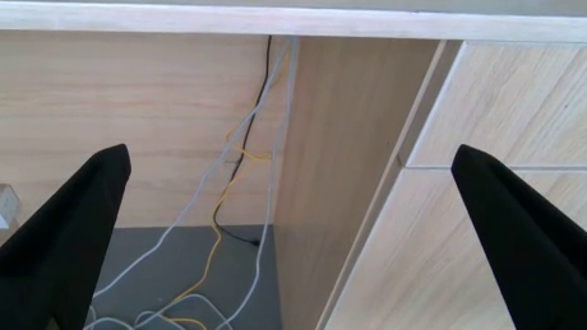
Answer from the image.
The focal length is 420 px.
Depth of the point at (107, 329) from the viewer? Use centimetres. 101.2
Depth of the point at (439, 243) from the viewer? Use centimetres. 49.7
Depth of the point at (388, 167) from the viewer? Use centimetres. 41.3
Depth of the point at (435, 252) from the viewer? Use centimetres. 51.0
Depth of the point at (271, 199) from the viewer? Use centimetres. 116.3
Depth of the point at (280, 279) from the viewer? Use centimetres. 110.5
